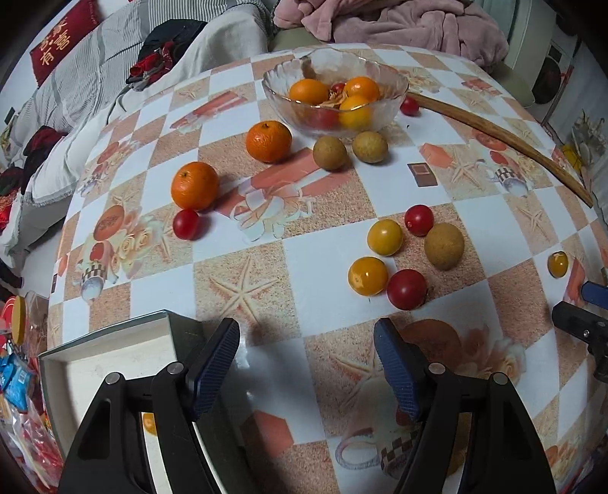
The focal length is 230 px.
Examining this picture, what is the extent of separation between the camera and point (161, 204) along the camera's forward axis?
17.9cm

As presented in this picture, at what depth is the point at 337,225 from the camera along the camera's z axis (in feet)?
0.50

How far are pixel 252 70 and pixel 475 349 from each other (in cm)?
40.6

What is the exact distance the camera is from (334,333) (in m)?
0.13

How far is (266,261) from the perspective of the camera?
14.8 cm

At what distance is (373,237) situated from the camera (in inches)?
5.23

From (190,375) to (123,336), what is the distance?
0.306ft

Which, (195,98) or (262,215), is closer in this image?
(262,215)

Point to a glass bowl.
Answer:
(395, 81)

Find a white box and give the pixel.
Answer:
(113, 364)

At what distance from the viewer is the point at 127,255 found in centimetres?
16.3

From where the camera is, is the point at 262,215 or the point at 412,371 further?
the point at 262,215

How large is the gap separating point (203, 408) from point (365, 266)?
0.10 metres

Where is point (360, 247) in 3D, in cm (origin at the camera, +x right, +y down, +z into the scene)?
(3.4, -0.7, 14.6)

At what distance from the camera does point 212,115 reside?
0.729ft

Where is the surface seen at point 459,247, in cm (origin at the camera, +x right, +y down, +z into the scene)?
(9.1, -0.7, 11.8)

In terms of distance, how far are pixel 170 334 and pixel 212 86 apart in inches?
13.07

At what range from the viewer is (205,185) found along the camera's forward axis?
0.15 metres

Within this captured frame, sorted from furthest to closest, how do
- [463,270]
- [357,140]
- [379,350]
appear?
1. [357,140]
2. [463,270]
3. [379,350]
